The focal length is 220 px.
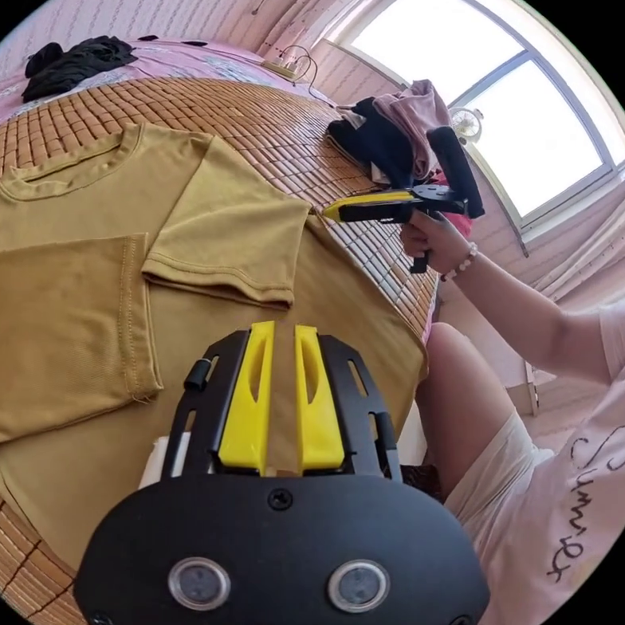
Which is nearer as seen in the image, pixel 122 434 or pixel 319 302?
pixel 122 434

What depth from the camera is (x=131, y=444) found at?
10.2cm

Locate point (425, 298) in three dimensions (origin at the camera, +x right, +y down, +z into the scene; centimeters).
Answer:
(23.9, -3.1, 44.6)

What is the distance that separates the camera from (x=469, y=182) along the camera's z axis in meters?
0.197

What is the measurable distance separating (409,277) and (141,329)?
447 mm

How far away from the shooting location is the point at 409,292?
0.407m

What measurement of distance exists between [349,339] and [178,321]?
18.2 centimetres

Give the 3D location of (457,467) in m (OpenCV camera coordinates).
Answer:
(0.265, 0.264, 0.292)

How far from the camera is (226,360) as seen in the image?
0.293 ft

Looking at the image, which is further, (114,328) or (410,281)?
(410,281)

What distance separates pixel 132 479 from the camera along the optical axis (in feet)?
0.302

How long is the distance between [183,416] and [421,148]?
27.73 inches

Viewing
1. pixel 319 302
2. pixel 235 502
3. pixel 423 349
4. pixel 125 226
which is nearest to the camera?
pixel 235 502

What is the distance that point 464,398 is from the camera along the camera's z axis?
344 millimetres

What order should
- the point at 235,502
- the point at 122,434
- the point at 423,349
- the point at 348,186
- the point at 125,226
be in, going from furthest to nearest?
the point at 348,186 → the point at 423,349 → the point at 125,226 → the point at 122,434 → the point at 235,502

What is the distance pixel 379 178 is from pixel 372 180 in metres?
0.019

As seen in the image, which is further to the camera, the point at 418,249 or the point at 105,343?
the point at 418,249

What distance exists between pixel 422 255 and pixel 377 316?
10.3cm

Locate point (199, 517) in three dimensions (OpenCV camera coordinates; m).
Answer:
(-0.026, 0.049, 0.035)

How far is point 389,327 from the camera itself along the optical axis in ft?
1.044

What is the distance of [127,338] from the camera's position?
5.04 inches

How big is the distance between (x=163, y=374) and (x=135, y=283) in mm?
78

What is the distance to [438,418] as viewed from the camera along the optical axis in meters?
0.373
